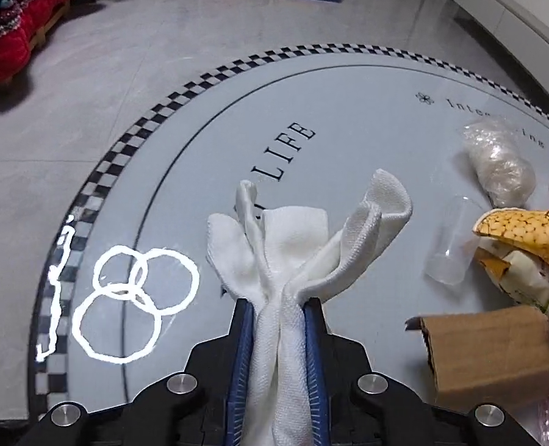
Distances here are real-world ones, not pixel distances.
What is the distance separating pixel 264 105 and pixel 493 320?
0.272 meters

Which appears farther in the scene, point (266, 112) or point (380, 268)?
point (266, 112)

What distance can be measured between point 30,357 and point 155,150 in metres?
0.185

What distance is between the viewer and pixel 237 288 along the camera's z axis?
0.150m

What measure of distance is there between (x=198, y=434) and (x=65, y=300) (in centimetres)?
18.0

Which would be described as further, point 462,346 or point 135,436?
point 462,346

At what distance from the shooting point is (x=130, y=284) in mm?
220

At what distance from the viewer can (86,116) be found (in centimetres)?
93.4

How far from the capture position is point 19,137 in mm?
855

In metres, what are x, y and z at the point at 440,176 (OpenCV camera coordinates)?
(0.155, -0.044, 0.328)

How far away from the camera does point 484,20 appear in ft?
5.478

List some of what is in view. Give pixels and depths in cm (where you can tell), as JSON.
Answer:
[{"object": "yellow patterned paper cup", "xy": [541, 237], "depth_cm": 19.8}, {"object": "round table", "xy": [218, 158], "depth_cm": 29.7}, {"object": "clear cup", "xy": [452, 243]}, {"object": "white cloth glove", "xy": [303, 243], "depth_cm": 16.0}]

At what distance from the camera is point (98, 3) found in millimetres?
1464

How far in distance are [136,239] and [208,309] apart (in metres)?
0.070

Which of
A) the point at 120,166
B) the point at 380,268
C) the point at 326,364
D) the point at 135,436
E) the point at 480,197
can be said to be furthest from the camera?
the point at 480,197

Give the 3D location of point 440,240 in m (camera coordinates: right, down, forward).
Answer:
(0.132, 0.013, 0.279)

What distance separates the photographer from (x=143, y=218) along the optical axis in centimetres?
25.2

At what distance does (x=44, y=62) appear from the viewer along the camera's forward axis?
3.595ft
